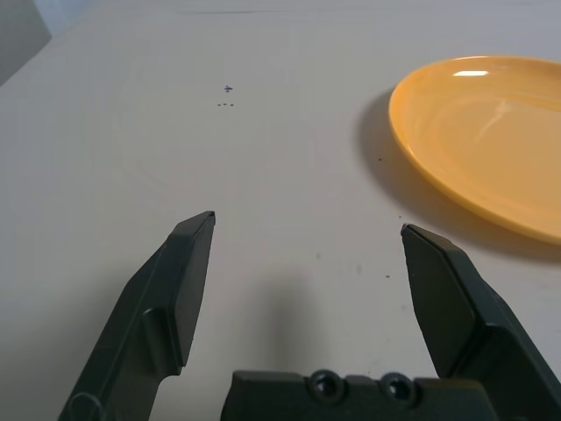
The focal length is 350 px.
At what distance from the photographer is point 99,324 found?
6.11 inches

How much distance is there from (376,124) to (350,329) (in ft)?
0.50

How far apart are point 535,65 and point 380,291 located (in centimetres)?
23.7

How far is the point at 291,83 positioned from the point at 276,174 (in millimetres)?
106

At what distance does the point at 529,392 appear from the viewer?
70 mm

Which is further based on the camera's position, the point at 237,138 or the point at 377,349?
the point at 237,138

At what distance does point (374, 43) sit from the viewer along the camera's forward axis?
1.037 feet

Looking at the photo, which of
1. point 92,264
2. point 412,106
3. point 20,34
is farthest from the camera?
point 20,34

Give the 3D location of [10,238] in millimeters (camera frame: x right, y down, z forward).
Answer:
(-154, 15, 195)

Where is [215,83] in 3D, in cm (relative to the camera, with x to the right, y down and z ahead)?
(-5.5, -10.9, 29.1)

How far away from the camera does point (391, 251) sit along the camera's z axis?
0.570ft

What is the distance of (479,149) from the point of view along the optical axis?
0.22m

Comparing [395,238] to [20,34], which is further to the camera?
[20,34]

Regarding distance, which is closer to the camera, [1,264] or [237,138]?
[1,264]

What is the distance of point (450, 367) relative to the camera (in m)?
0.09

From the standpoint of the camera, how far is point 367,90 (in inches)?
10.63

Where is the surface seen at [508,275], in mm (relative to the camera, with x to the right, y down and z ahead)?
(108, 30, 162)

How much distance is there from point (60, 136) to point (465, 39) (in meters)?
0.35

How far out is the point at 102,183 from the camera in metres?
0.22

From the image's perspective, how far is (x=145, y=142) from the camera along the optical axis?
0.25 m

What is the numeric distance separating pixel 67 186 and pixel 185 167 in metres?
0.08

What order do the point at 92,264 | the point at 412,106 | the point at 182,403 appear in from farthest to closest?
the point at 412,106, the point at 92,264, the point at 182,403

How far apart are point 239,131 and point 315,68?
3.94 inches
